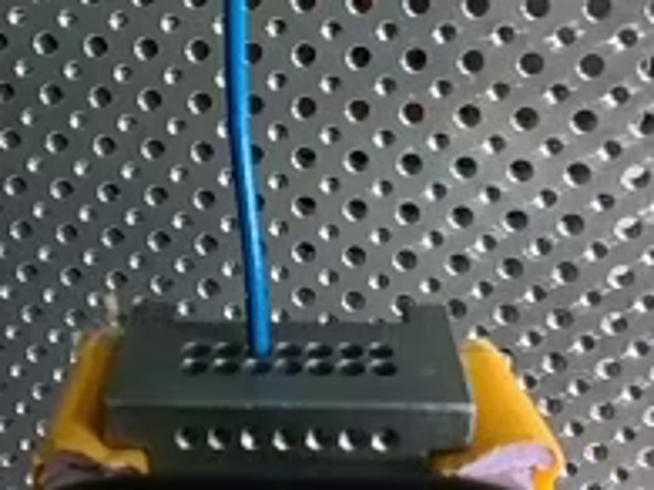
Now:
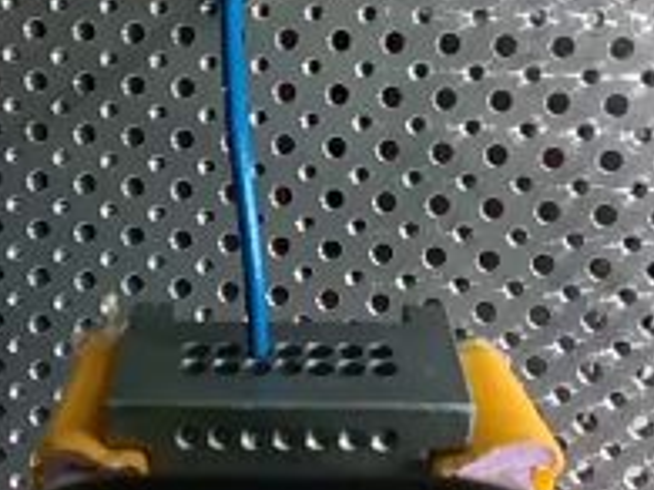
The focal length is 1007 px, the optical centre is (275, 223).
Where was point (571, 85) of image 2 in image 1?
out of view
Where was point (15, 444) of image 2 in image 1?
[28, 126]
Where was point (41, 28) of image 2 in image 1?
out of view
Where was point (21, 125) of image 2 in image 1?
out of view
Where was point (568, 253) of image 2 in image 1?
out of view
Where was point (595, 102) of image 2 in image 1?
out of view
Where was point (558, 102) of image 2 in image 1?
out of view
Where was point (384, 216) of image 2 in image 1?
out of view
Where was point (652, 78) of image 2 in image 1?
out of view
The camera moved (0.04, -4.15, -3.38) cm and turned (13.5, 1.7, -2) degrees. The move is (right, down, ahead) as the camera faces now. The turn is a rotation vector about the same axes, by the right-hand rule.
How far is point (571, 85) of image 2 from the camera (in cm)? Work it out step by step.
Same point in image 1: out of view, so can't triangulate
Depth by eye: about 36.4 cm
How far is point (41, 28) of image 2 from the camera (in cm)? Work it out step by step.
Same point in image 1: out of view, so can't triangulate
Depth by eye: about 40.0 cm
